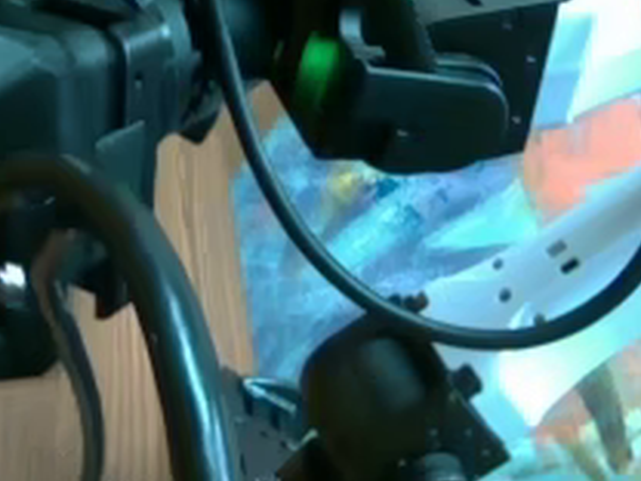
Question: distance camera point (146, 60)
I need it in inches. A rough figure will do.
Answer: 7 inches.

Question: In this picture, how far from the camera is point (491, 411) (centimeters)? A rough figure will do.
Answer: 43 centimeters.

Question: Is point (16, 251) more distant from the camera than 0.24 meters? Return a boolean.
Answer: False

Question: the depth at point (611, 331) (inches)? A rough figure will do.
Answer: 17 inches.

